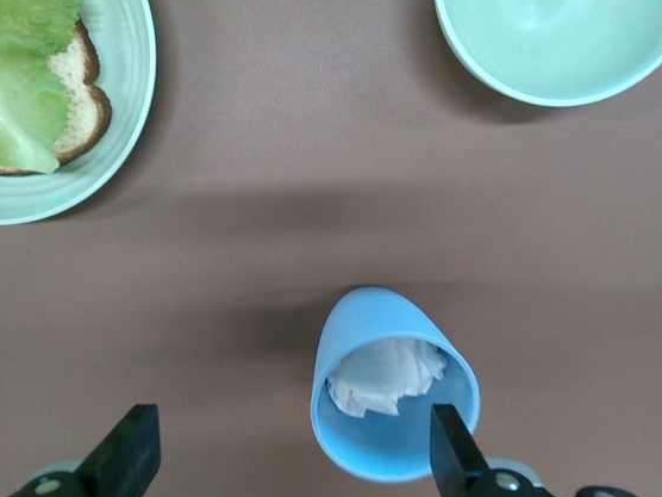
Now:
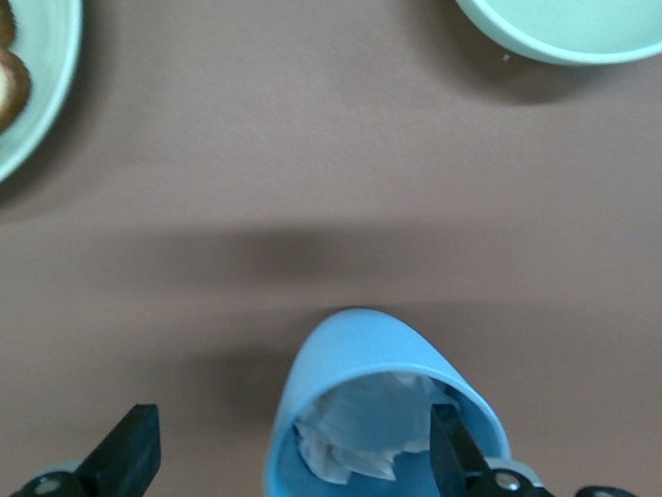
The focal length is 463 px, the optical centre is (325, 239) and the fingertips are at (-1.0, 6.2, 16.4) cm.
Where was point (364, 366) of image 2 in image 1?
[377, 334]
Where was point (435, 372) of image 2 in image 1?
[429, 338]
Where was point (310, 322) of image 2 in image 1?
[334, 295]
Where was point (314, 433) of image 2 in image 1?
[339, 381]
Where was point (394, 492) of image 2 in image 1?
[398, 424]
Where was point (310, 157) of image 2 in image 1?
[333, 167]
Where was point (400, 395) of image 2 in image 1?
[403, 353]
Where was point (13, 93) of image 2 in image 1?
[100, 119]
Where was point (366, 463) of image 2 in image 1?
[377, 402]
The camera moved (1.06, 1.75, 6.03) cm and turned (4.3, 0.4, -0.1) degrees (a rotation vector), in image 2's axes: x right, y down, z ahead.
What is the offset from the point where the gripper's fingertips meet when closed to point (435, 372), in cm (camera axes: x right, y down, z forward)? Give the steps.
Match in image 1: (429, 338)
Lens distortion: small
Corrected for the turn = (429, 338) rotated by (-4.3, -0.4, 0.1) degrees = (427, 375)
Parallax in x = 427 − 435 = -8 px, too small to triangulate
Estimated depth ≈ 14.7 cm
Right of the camera = (x − centre x) × depth / focal length = (435 − 325) × 14.7 / 463 = 3.5 cm
Down from the camera = (y − centre y) × depth / focal length = (372 − 239) × 14.7 / 463 = 4.2 cm
Offset = (right, down, depth) − fingertips = (3.5, 4.2, 14.7) − (-1.0, 6.2, 16.4) = (4.5, -2.0, -1.7) cm
Between the fingers? no
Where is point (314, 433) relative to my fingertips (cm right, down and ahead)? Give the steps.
Match in image 1: (339, 381)
Lens distortion: small
Corrected for the turn = (339, 381) rotated by (-4.3, -0.4, 0.1) degrees = (336, 420)
Parallax in x = 336 − 314 = 22 px
Pixels from centre = 336 − 325 = 11 px
Depth = (focal length × move right − pixels from centre × move ahead) / parallax = (463 × 1.06 − 11 × 6.03) / 22 = (490.78 − 66.33) / 22 = 424.45 / 22 = 19.3 cm
Right of the camera = (x − centre x) × depth / focal length = (314 − 325) × 19.3 / 463 = -0.5 cm
Down from the camera = (y − centre y) × depth / focal length = (433 − 239) × 19.3 / 463 = 8.1 cm
Offset = (right, down, depth) − fingertips = (-0.5, 8.1, 19.3) − (-1.0, 6.2, 16.4) = (0.5, 1.9, 2.9) cm
Between the fingers? no
